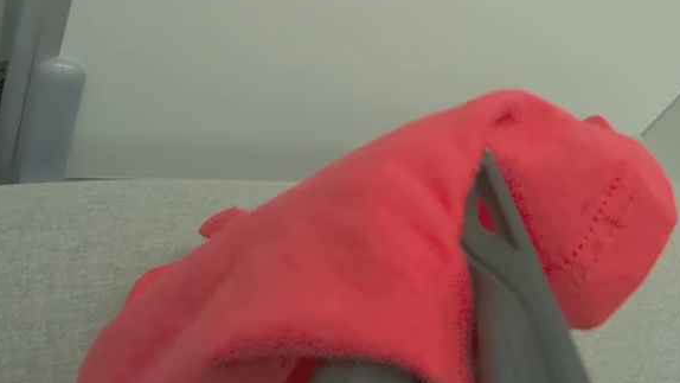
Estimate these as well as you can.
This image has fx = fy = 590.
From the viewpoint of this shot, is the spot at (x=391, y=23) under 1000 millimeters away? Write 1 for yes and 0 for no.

1

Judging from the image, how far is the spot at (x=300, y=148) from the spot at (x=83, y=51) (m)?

approx 0.272 meters

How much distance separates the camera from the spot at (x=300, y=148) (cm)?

74.5 centimeters from the camera.

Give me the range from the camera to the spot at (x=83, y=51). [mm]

Depth: 557 millimeters.

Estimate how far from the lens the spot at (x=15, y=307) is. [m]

Depth: 0.274 meters.

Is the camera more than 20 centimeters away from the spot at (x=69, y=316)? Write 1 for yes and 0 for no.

1

